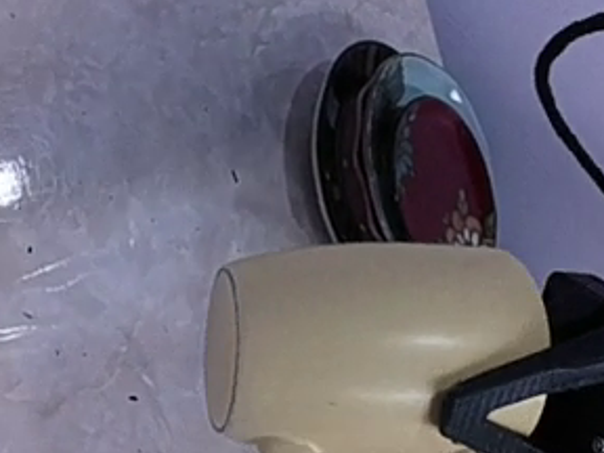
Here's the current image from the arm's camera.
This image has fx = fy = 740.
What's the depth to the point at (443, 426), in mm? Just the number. 219
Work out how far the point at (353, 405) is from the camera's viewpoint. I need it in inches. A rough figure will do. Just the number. 9
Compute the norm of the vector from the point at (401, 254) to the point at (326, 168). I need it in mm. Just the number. 286
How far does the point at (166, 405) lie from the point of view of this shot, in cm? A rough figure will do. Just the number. 40
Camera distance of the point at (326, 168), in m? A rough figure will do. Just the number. 0.52
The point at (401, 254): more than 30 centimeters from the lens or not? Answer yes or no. No
